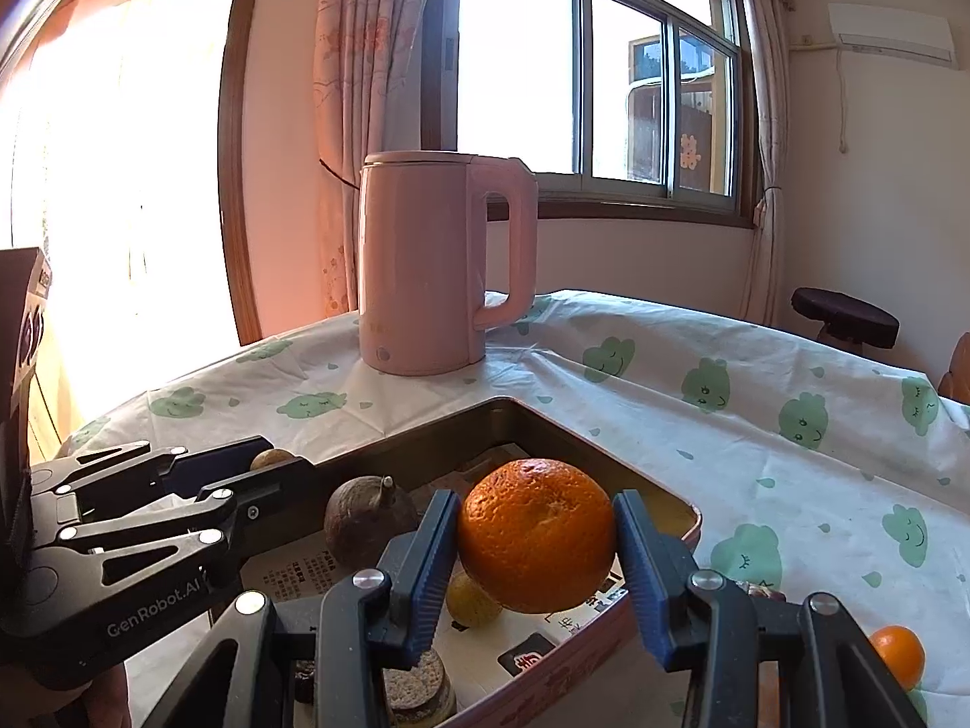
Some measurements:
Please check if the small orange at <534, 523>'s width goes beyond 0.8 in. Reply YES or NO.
YES

